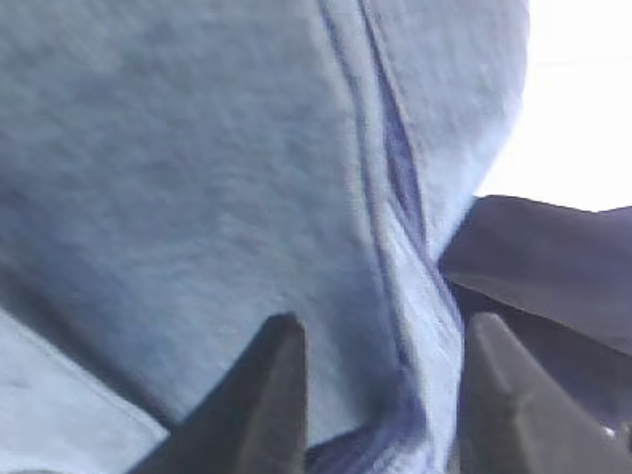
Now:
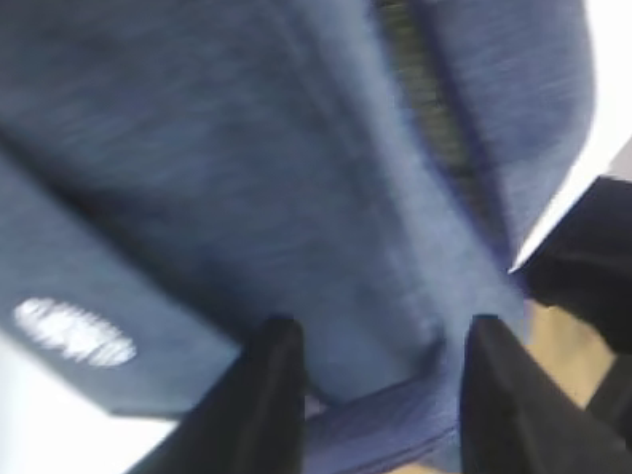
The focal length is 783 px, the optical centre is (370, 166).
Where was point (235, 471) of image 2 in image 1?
on the gripper
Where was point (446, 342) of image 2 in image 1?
moved
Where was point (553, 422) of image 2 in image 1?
on the gripper
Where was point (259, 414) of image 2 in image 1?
on the gripper
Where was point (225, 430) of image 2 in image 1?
on the gripper
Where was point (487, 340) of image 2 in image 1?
on the gripper
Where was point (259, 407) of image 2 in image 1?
on the gripper
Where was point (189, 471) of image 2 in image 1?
on the gripper
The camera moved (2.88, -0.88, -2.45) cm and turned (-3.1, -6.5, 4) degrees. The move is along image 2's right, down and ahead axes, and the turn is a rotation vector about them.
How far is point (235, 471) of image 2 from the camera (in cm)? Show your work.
Same point in image 1: it moves with the camera, so can't triangulate
Depth ≈ 7.7 cm
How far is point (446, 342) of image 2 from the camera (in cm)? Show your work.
Same point in image 1: it moved, so can't triangulate
Depth ≈ 12.8 cm
